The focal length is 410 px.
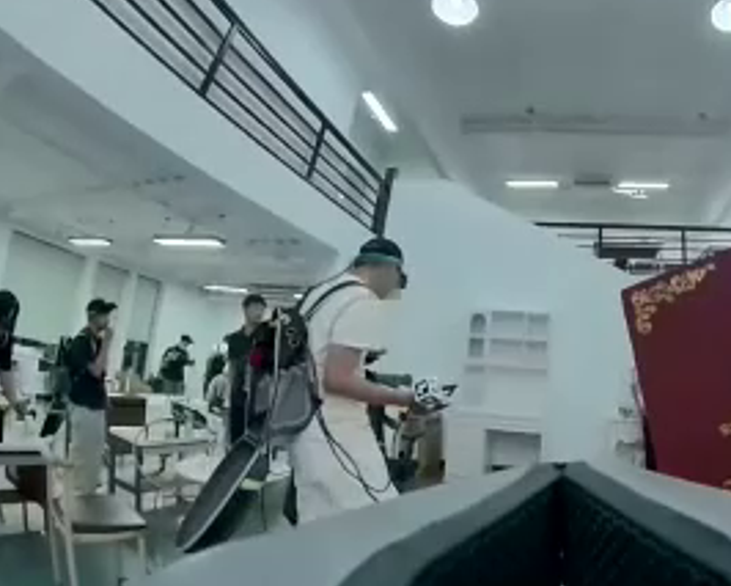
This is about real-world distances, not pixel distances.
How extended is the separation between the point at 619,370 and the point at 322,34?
5081 millimetres

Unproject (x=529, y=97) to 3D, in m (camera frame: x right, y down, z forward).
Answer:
(2.475, -3.255, 6.031)

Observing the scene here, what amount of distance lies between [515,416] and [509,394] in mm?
348

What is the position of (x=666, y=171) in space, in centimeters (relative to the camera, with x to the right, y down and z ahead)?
(587.6, -250.4, 660.8)

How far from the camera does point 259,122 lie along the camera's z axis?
3.786 m

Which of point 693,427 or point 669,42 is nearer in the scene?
point 693,427

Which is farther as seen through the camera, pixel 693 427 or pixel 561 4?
pixel 561 4

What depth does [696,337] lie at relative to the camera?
0.580 ft

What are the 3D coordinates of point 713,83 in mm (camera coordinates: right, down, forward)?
(4799, -3171, 4129)

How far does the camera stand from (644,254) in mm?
5514

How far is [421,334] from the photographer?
5.024 metres

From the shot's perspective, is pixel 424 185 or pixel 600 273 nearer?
pixel 600 273

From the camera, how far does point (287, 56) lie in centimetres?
409.4

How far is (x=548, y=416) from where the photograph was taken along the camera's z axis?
13.394 feet

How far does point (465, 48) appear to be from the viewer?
5446 millimetres

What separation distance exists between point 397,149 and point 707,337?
8.483m

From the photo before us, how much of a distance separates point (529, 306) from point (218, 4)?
13.684 ft

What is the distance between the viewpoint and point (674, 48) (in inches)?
154.39

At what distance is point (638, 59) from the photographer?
4.377 m

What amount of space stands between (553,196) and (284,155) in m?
6.634

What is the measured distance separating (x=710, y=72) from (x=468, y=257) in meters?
4.489
